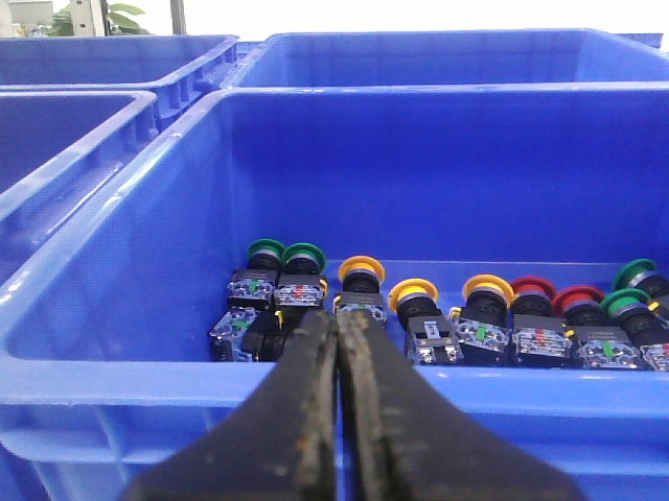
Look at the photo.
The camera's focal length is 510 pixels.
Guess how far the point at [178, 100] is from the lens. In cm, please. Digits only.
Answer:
46.4
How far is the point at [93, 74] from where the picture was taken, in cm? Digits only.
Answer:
70.6
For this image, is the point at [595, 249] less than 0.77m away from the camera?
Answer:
yes
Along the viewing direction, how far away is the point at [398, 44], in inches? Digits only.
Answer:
27.3
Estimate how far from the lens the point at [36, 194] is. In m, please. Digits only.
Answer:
0.255
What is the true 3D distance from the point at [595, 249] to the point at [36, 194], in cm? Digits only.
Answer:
43.2
